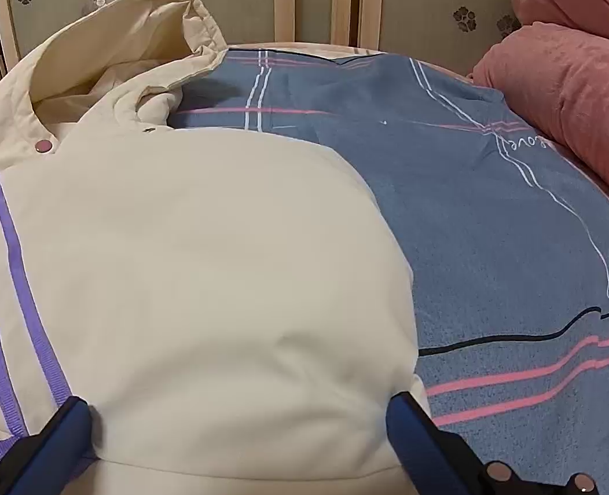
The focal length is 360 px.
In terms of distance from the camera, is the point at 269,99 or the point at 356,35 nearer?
the point at 269,99

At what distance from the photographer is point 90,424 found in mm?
79

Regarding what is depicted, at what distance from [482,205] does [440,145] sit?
11.0cm

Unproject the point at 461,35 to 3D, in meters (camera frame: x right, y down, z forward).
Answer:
(0.478, -0.620, 0.828)

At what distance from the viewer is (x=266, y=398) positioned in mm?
94

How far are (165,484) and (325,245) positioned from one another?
0.100 meters

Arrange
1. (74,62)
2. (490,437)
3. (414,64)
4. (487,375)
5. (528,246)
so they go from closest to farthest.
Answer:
(490,437)
(487,375)
(528,246)
(74,62)
(414,64)

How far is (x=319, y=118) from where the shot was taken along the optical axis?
37.5 centimetres

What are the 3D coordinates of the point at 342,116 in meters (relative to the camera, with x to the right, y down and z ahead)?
(0.048, -0.152, 0.392)

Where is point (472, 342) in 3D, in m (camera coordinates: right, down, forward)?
(0.087, 0.044, 0.161)

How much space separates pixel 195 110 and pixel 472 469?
1.321 ft

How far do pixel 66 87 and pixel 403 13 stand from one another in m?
0.860

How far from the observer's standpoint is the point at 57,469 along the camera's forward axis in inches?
2.37

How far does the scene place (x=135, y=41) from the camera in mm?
335

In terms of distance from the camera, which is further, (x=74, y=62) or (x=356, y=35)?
(x=356, y=35)

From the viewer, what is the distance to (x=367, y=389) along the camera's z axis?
0.105m

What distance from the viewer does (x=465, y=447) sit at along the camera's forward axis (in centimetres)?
7.5

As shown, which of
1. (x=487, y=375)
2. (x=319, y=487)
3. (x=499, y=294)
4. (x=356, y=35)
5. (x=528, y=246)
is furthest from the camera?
(x=356, y=35)

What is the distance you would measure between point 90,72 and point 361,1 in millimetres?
762

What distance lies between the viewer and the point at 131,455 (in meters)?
0.079

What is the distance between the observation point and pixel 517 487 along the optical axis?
57mm

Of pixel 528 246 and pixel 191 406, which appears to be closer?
pixel 191 406

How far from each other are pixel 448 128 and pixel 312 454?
0.418m
